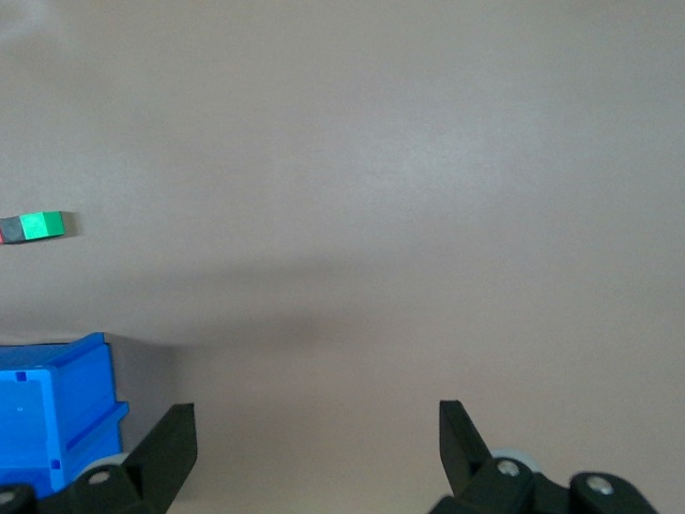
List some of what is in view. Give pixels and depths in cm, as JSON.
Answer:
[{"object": "green cube", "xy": [44, 226], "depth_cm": 59.0}, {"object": "black cube", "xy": [10, 228], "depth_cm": 58.9}, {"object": "bin", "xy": [92, 396], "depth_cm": 60.1}]

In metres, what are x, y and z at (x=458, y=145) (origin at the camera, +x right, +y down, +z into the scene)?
(0.160, -0.160, 0.583)

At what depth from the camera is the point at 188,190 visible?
2.012 feet

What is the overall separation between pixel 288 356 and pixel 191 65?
44.9 cm

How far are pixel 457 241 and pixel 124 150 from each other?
50.9 cm

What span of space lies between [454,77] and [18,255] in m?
0.710

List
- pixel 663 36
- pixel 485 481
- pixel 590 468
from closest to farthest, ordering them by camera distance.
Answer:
pixel 485 481, pixel 663 36, pixel 590 468

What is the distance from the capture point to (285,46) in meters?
0.578

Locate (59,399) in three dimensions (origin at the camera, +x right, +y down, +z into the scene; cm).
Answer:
(-36.5, 18.0, 52.3)

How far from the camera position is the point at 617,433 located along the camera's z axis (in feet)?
2.055

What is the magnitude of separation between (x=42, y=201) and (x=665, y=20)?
0.921 meters

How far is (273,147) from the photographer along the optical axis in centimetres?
59.8

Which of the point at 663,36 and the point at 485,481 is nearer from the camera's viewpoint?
the point at 485,481

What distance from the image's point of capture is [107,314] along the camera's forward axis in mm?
646

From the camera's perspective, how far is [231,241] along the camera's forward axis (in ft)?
2.034

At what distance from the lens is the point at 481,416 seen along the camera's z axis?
63.4cm

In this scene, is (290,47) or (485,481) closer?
(485,481)

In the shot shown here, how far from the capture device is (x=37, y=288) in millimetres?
648
